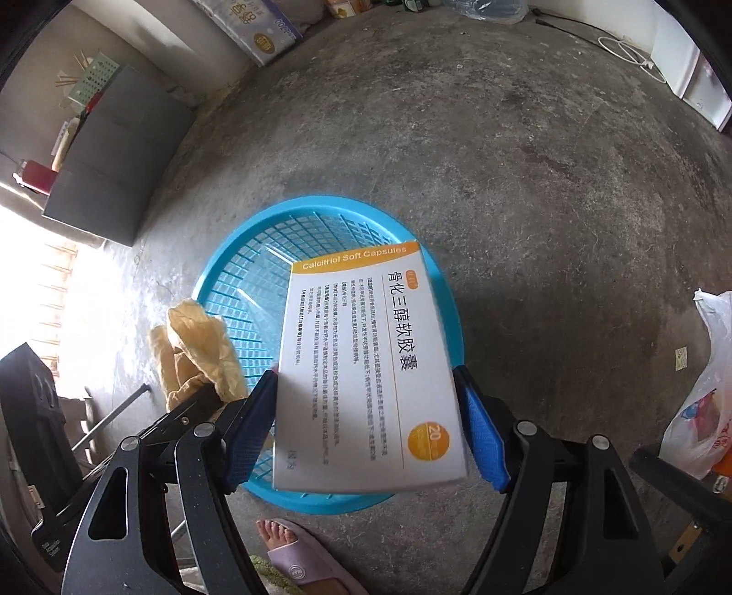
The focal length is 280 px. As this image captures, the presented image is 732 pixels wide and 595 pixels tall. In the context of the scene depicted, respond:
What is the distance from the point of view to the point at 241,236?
9.45 inches

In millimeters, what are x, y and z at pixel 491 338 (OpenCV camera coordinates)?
(170, 46, 348)

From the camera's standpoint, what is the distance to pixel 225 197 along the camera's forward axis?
57.8 centimetres

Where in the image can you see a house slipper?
[298,553]

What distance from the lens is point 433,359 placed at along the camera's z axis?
9.9 cm

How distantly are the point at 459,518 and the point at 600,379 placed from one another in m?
0.286

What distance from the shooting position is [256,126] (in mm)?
601

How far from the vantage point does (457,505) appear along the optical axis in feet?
1.041

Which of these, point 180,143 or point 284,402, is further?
point 180,143

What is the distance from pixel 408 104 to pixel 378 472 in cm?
59.5

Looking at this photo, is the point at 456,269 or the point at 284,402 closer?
the point at 284,402

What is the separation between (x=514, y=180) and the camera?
368 mm

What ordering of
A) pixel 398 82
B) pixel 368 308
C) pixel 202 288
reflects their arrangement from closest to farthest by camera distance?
1. pixel 368 308
2. pixel 202 288
3. pixel 398 82

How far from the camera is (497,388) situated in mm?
333

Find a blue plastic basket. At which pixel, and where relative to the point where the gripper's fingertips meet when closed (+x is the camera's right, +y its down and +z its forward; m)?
(214, 284), offset (-0.148, -0.055, 0.123)

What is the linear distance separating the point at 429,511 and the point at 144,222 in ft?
3.707

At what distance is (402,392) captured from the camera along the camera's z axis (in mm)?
94

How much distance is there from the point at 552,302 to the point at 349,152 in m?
0.429

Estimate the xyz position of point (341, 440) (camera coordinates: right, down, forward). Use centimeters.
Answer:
(-0.7, 4.6, 8.8)
